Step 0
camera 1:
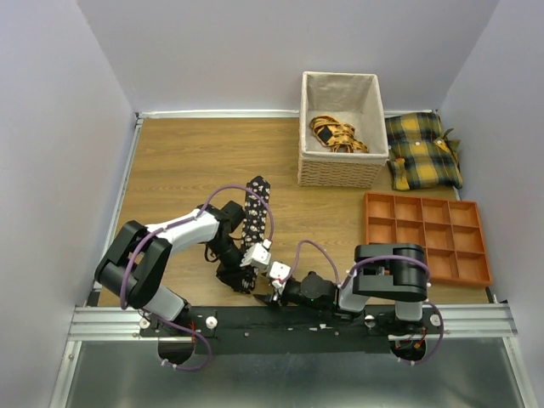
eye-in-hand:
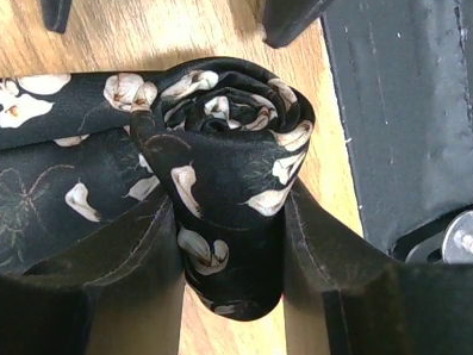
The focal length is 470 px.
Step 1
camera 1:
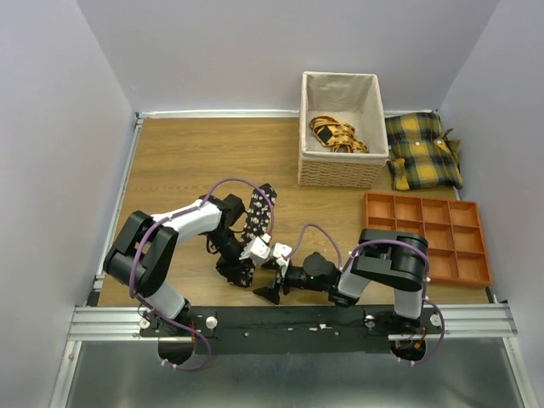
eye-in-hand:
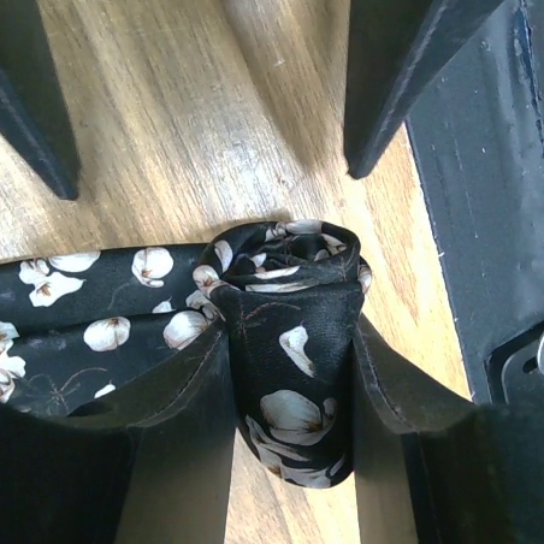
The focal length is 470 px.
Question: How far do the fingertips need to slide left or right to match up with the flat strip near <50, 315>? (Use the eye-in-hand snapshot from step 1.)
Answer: 0.069 m left

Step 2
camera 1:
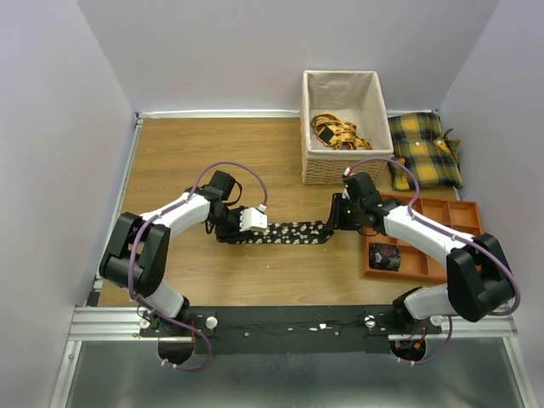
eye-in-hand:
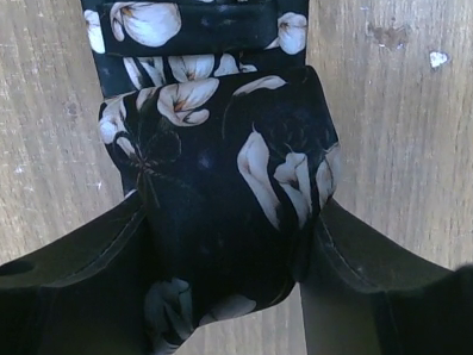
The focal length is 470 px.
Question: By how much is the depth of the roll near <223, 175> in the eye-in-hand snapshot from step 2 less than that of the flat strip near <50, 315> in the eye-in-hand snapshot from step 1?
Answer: 0.035 m

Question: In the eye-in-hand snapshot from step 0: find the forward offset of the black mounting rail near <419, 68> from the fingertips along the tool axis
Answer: Roughly 0.055 m

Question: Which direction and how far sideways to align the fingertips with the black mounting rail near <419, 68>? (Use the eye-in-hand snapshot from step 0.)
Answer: 0.072 m right

